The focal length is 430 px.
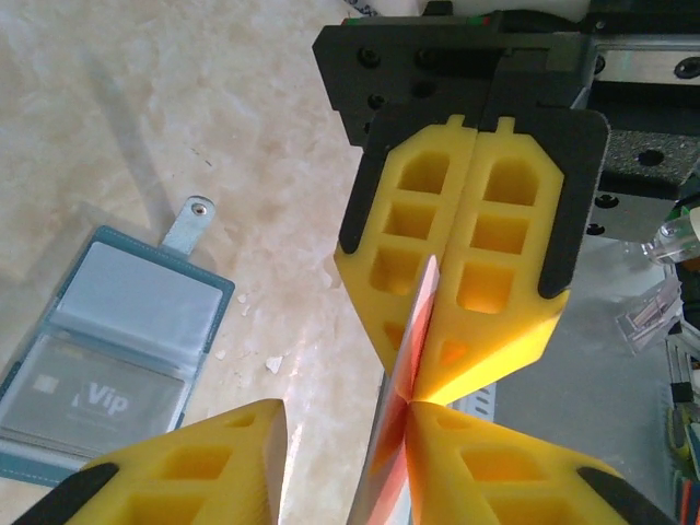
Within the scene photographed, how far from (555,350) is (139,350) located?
472 millimetres

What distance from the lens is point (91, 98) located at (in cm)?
33.0

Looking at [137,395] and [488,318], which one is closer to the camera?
[488,318]

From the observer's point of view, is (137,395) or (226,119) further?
(226,119)

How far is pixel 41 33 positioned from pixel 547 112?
1.278 ft

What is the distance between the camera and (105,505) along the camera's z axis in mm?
55

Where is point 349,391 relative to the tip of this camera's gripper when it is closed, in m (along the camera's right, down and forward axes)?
(0.005, 0.072, 0.271)

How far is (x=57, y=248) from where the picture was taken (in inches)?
11.22

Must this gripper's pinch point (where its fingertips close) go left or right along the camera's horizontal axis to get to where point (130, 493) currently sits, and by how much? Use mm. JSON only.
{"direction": "left", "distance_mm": 30}

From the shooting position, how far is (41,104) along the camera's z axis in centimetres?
30.9

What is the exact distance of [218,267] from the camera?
0.34m

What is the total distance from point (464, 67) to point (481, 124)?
0.069ft

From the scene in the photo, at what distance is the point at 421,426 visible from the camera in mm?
78

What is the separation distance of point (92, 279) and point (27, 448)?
10.4 cm

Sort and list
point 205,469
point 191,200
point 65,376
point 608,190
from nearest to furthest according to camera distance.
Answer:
point 205,469 < point 608,190 < point 65,376 < point 191,200

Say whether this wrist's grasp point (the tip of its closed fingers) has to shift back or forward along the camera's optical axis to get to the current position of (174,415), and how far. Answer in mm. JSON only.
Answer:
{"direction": "forward", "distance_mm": 184}

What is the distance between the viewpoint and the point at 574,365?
0.54m

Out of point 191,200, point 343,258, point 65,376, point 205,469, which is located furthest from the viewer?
point 191,200

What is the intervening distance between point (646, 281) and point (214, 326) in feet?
2.43

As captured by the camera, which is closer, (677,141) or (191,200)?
(677,141)

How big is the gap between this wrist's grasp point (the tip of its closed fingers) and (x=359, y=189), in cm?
5.4

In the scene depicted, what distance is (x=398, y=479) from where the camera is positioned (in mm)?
97

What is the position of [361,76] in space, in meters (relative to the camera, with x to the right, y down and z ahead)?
(0.005, -0.054, 0.121)

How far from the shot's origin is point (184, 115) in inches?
14.51

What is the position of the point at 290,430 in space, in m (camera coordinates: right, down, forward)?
(-0.040, 0.125, 0.327)

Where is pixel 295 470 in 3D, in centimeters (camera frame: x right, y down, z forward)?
(-3.5, 15.3, 32.0)

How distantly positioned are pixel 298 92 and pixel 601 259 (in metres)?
0.53
